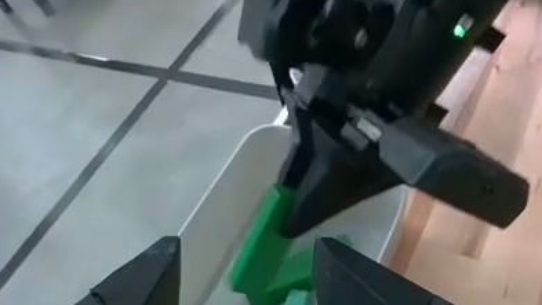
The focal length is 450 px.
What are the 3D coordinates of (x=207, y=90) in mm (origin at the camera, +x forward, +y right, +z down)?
(2131, -307, -294)

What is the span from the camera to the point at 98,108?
7.516 feet

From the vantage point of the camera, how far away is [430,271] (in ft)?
1.17

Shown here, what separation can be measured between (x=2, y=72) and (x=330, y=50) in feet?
10.67

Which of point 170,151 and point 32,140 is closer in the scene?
point 170,151

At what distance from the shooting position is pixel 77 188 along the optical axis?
6.304 ft

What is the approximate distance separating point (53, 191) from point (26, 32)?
180.6 centimetres

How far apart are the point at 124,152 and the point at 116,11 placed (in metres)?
1.40

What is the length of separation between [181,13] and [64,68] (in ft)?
2.64

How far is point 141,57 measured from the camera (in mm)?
2496

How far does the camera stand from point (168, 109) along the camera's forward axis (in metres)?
2.12

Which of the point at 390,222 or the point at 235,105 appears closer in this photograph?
the point at 390,222

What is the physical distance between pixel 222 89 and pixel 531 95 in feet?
5.73

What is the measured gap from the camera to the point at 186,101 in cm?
212.0

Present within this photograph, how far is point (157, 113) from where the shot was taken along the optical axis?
6.945ft

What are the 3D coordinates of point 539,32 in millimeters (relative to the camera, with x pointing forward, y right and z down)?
(493, 268, -120)

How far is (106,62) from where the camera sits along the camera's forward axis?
100.85 inches

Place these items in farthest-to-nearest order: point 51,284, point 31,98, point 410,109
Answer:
point 31,98, point 51,284, point 410,109

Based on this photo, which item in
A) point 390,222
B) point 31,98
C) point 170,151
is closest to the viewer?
point 390,222

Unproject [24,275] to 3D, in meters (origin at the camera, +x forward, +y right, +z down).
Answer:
(1.658, -0.993, 0.493)

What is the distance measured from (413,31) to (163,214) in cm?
157.1

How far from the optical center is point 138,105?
220.3 centimetres

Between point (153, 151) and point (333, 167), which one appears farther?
point (153, 151)
